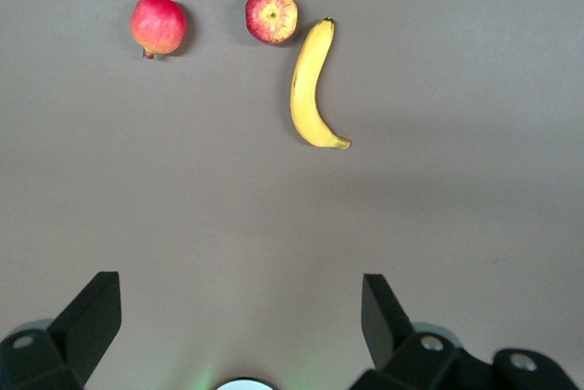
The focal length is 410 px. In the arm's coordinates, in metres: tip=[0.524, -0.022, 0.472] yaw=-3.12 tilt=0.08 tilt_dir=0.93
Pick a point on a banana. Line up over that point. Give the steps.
Banana: at (309, 123)
Where the gripper would land: (275, 133)
Offset right in the picture ~ 0.051 m
Offset up in the picture ~ 0.018 m
Picture right, in the arm's axes = (cos(yaw), sin(yaw)) = (cos(-3.12), sin(-3.12)) = (-1.000, -0.022)
Picture up, in the arm's axes = (-sin(yaw), cos(yaw)) = (0.022, -1.000)
Move = offset right * picture right + offset up * picture up = 0.051 * (-1.000, -0.022) + 0.018 * (0.022, -1.000) = (-0.051, -0.019) m
Target = tip + move = (0.524, -0.022) + (-0.051, -0.019) = (0.473, -0.041) m
Distance to move = sqrt((-0.051)**2 + (-0.019)**2) = 0.054 m
Lined up to begin with (within 0.02 m)? 0.054 >= 0.02, so no
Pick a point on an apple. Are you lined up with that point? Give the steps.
Apple: at (271, 12)
Where the gripper would land: (275, 133)
Offset right in the picture ~ 0.001 m
Offset up in the picture ~ 0.171 m
Picture right, in the arm's axes = (cos(yaw), sin(yaw)) = (cos(-3.12), sin(-3.12)) = (-1.000, -0.022)
Picture up, in the arm's axes = (-sin(yaw), cos(yaw)) = (0.022, -1.000)
Move = offset right * picture right + offset up * picture up = 0.001 * (-1.000, -0.022) + 0.171 * (0.022, -1.000) = (0.003, -0.171) m
Target = tip + move = (0.524, -0.022) + (0.003, -0.171) = (0.527, -0.193) m
Distance to move = sqrt(0.003**2 + (-0.171)**2) = 0.171 m
Lined up (within 0.02 m)? 0.171 >= 0.02, so no
